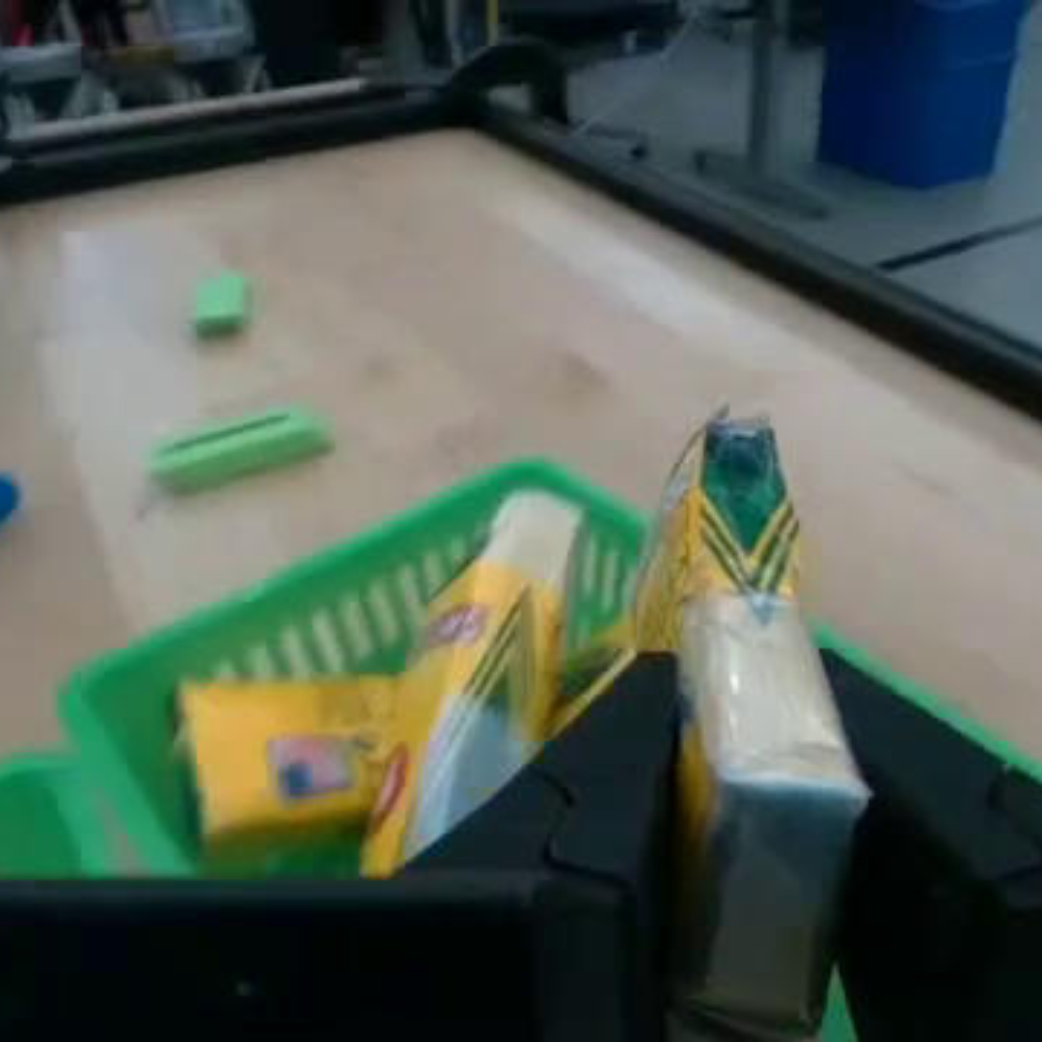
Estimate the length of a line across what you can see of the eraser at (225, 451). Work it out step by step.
Actual size ≈ 5.7 cm
Edge pixels: (152, 474), (324, 422)
Size in pixels = √((324 − 152)² + (474 − 422)²) = 180 px
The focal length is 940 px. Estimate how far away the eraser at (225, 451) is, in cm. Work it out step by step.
Distance = focal length × actual size / size in pixels = 940 × 5.7 / 180 = 29.8 cm
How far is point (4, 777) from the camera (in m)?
0.15
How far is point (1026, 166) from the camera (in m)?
3.32
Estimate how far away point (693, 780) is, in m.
0.08
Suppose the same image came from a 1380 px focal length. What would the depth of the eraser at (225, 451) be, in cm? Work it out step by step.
Distance = focal length × actual size / size in pixels = 1380 × 5.7 / 180 = 43.7 cm
